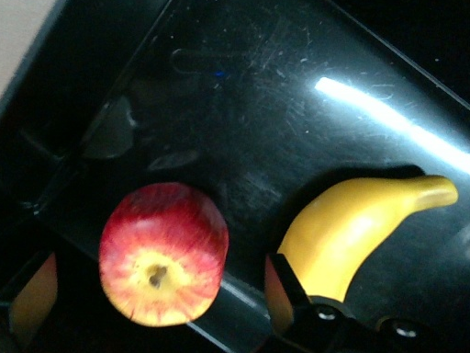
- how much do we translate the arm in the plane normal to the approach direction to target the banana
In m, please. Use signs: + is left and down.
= -0.091, -0.011
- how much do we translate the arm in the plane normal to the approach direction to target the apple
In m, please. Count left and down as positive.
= -0.002, -0.014
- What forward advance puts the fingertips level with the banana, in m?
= 0.024
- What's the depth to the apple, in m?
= 0.166
